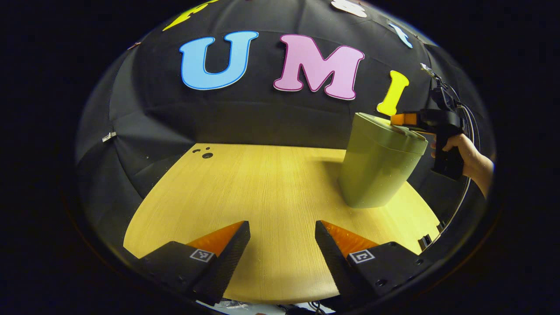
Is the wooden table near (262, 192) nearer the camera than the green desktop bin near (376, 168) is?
No

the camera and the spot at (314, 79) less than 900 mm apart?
Yes

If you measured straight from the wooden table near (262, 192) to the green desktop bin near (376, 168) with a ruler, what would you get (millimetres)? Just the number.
343

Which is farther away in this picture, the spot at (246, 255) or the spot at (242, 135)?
spot at (242, 135)

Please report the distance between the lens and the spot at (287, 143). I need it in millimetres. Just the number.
682

